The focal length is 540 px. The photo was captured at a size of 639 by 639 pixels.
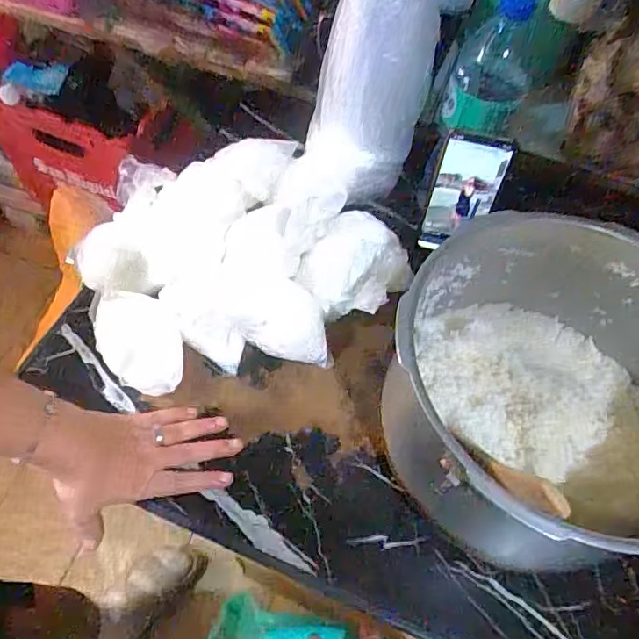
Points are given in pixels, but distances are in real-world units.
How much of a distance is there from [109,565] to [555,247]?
3.065 ft

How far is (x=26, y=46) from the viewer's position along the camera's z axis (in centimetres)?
84.8

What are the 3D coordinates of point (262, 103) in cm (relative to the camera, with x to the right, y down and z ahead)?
(-8.2, -30.7, 76.0)

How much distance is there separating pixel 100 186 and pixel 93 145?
3.84 inches

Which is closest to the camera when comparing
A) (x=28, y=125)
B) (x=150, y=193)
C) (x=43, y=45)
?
(x=150, y=193)

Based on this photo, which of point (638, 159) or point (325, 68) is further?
point (638, 159)

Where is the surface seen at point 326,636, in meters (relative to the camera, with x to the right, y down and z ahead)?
(0.007, 0.304, 0.513)

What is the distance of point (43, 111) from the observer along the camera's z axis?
2.953ft

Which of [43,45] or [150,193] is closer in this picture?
[150,193]

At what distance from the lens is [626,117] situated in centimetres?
60.5

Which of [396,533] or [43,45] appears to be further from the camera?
[43,45]

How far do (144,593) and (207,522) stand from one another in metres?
0.61

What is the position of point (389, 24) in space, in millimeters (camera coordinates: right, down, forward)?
(63, -267, 484)

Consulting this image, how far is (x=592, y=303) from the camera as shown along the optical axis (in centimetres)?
51.8

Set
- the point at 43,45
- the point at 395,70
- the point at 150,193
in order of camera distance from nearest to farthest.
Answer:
the point at 395,70 → the point at 150,193 → the point at 43,45

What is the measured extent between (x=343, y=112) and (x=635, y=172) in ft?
1.16

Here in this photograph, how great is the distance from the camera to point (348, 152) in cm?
58.8

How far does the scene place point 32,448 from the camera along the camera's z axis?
1.276ft

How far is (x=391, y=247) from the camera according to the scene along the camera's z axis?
59.0 cm

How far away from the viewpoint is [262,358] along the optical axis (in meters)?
0.56

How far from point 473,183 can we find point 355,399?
26.2cm

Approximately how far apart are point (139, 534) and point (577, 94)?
100.3 cm

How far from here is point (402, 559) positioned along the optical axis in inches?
18.85
